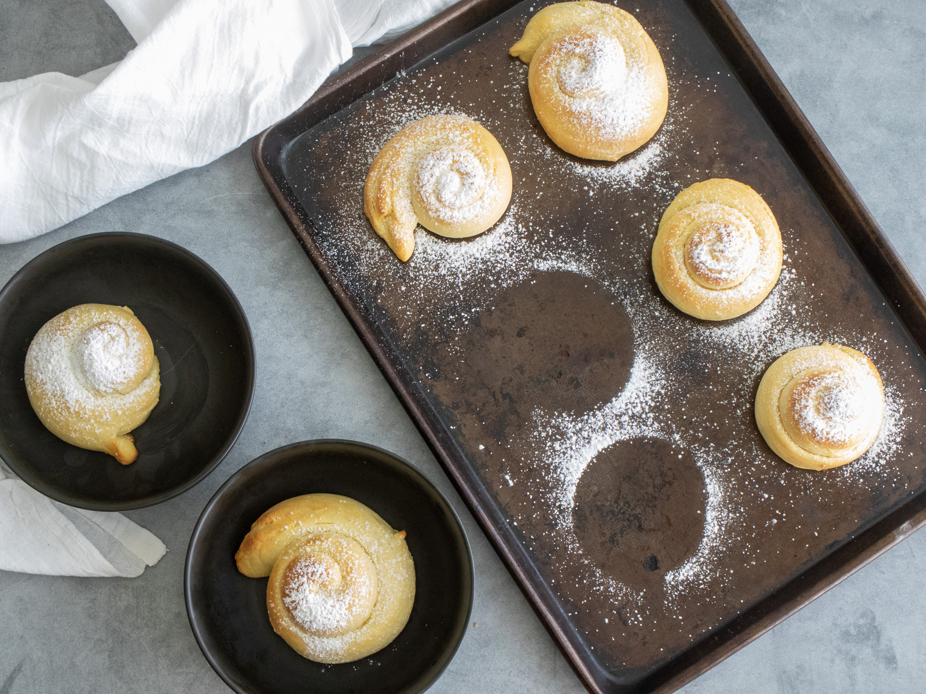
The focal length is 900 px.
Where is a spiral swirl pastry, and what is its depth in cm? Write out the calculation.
Pixel: (330, 576)
Opposite edges: (267, 511), (393, 638)
Apparent size = sqrt((393 - 267)**2 + (638 - 511)**2) = 179 px
True size ~ 11.0 cm
Depth = focal length * true size / apparent size = 900 * 11.0 / 179 = 55.3 cm
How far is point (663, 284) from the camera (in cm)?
60.7
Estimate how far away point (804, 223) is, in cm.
62.8
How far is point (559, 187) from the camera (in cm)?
62.2
